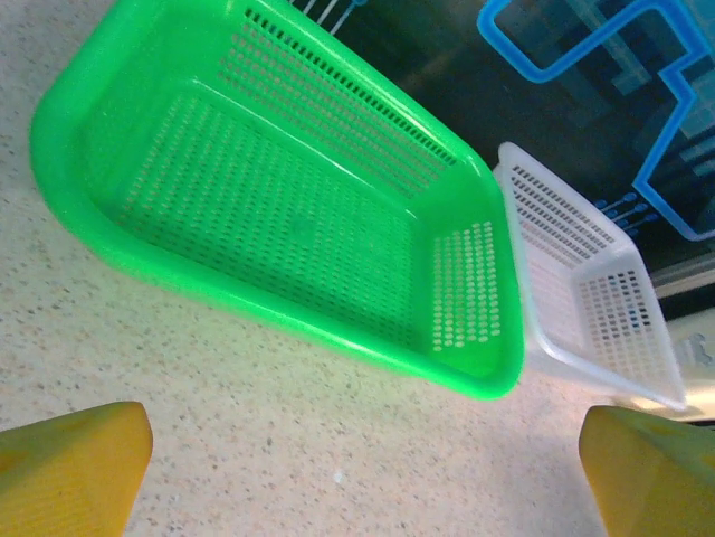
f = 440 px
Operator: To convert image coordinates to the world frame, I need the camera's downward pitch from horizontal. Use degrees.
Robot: 44°
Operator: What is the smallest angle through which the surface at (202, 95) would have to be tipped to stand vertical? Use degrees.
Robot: 89°
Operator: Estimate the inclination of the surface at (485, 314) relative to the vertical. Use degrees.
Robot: 8°
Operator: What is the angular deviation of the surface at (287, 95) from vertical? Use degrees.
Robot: 9°
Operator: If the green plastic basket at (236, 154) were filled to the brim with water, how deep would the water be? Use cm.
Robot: 9.1 centimeters
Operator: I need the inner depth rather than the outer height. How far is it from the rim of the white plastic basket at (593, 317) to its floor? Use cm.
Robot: 9.8 centimeters
